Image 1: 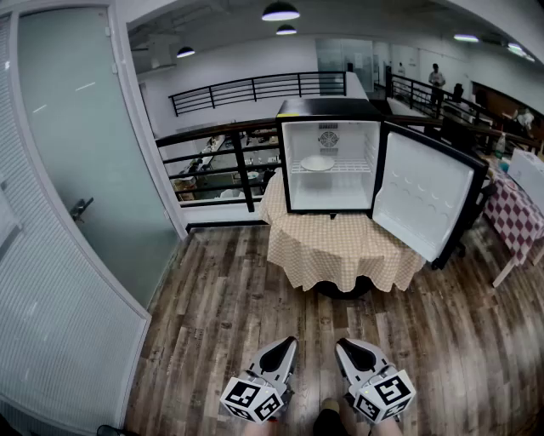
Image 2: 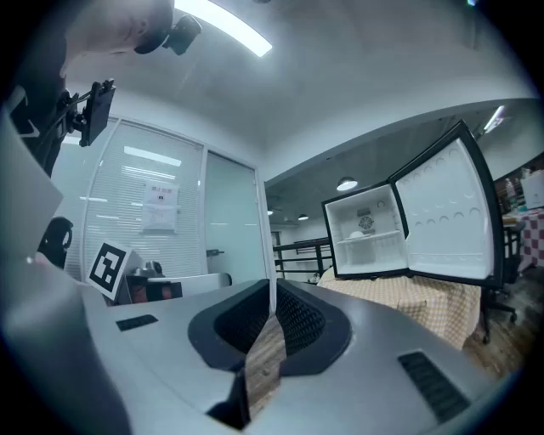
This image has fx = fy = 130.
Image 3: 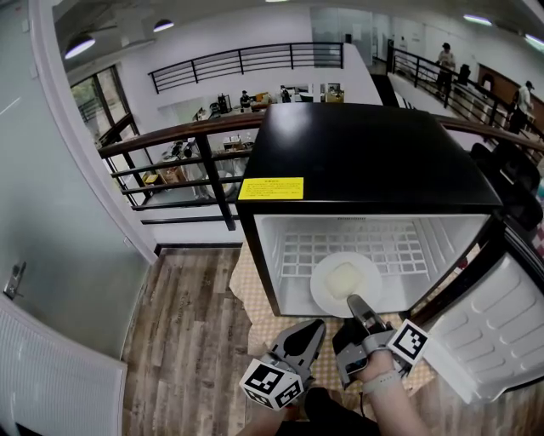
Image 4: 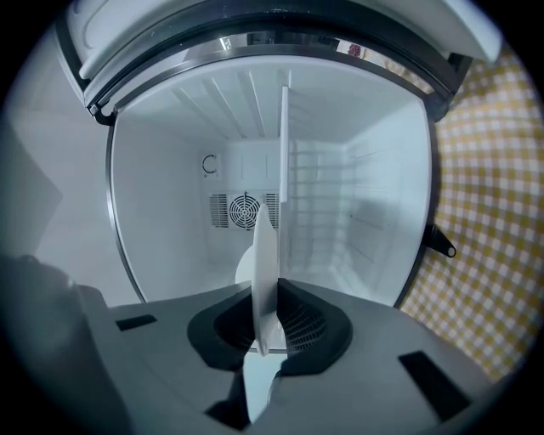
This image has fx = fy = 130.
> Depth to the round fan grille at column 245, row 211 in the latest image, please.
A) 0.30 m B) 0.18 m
A)
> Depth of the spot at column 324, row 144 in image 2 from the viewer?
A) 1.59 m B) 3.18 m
A)
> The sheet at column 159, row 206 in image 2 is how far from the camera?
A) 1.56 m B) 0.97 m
B)
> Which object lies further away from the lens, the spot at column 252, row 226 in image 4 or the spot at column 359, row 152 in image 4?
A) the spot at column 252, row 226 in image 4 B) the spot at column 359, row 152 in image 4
A)
